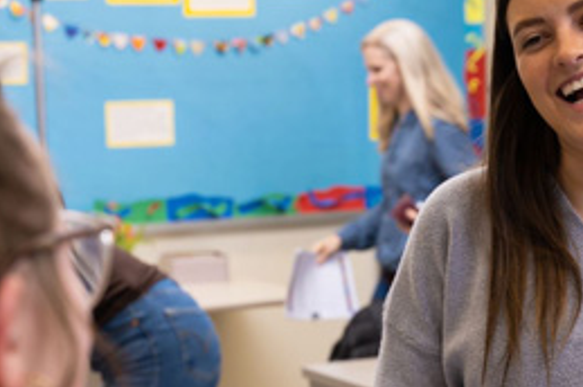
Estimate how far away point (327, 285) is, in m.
4.32
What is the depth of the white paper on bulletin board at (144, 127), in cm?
537.1
